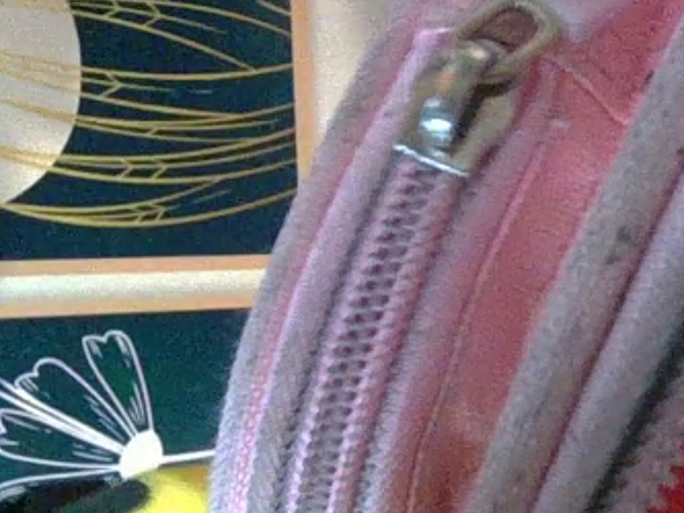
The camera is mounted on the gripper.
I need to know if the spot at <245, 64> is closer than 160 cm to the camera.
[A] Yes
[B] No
A
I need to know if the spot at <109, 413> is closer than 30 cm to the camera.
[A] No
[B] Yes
A
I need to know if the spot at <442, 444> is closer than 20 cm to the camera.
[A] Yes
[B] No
A
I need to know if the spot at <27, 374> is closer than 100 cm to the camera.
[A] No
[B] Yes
B
